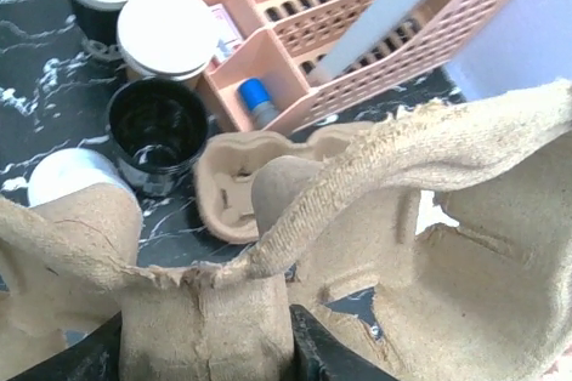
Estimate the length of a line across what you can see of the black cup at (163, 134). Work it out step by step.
True size ≈ 8.7 cm
Edges: (114, 146), (207, 125)
Apparent size = √((207 − 114)² + (146 − 125)²) = 95 px
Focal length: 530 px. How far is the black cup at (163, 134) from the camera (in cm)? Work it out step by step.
Distance = focal length × true size ÷ apparent size = 530 × 8.7 ÷ 95 = 48.5 cm
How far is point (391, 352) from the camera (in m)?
0.15
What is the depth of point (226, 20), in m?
0.56
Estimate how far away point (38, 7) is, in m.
0.57
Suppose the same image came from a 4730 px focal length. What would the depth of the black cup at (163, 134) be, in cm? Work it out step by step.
Distance = focal length × true size ÷ apparent size = 4730 × 8.7 ÷ 95 = 433.2 cm
